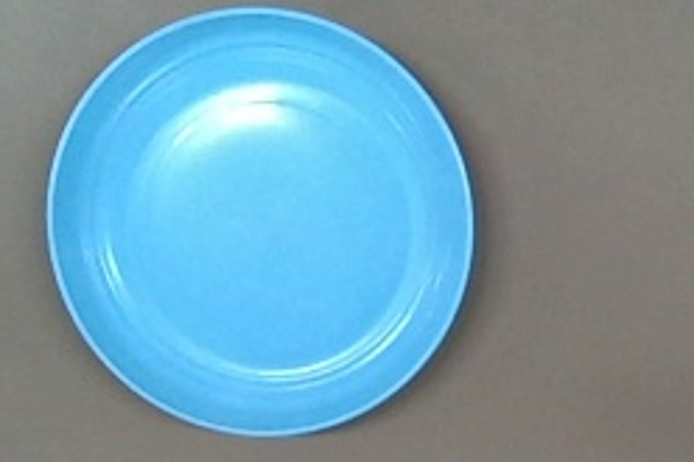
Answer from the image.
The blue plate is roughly 199 mm across.
